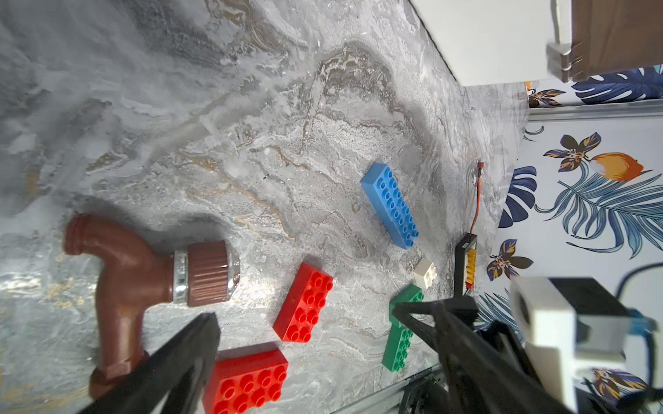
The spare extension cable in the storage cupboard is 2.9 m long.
Question: camera distance: the small white brick seen at (425, 274) less than the point at (442, 346)? Answer yes or no.
Answer: No.

Question: distance between the small white brick seen at (425, 274) and the point at (469, 118)?
Answer: 0.278 metres

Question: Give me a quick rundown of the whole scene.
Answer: A grey marbled surface holds several toy building bricks in red, blue, green and white, plus a brown plastic tap-shaped object on the left. Dark gripper fingers come in from the bottom edge, and a blurry white and black device sits at the lower right. Behind the surface is a white covering printed with tropical leaves and flowers.

Question: What is the distance between the point at (343, 79) and the point at (304, 269), measured point to point?
Answer: Best guess: 0.177 metres.

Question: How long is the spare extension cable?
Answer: The spare extension cable is 2.9 m long.

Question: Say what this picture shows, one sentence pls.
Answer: A wrist-camera view of a marbled surface with scattered toy bricks and a brown tap-shaped piece, with dark gripper fingers at the bottom.

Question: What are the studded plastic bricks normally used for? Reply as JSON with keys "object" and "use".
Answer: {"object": "studded plastic bricks", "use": "snapping together to build toy models"}

